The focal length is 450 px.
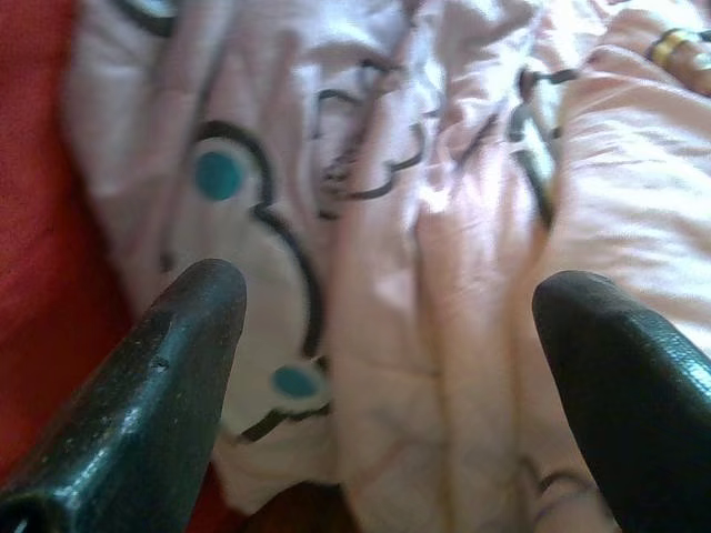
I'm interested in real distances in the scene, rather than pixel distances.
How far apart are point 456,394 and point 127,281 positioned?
230 millimetres

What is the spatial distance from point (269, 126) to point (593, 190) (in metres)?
0.18

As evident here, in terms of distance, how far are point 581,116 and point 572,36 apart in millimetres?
115

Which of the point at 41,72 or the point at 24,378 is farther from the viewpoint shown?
the point at 24,378

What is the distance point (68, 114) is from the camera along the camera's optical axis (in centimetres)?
24.4

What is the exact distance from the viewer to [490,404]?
218mm

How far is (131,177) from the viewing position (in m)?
0.26

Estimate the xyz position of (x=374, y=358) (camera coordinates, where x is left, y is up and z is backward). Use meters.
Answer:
(-0.011, -0.052, -0.250)

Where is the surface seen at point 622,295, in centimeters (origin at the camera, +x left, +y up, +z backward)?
(-4.9, -0.6, -8.2)

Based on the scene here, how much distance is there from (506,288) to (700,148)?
0.14 m

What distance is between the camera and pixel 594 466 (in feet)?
0.26

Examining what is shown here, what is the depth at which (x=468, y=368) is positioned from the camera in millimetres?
225

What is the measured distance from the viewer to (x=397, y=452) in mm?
270

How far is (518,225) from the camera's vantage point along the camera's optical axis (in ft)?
0.79

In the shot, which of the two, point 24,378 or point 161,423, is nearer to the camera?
point 161,423

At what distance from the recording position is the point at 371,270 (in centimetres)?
24.6

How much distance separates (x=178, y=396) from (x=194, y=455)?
0.01 metres

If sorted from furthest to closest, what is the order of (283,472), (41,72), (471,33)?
(283,472), (471,33), (41,72)

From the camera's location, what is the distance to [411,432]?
259 mm

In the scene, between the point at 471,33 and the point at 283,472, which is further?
the point at 283,472

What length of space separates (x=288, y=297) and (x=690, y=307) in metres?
0.20

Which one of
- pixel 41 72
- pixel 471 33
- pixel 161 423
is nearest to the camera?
pixel 161 423

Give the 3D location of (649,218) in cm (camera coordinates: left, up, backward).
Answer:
(-14.6, 2.3, -22.1)
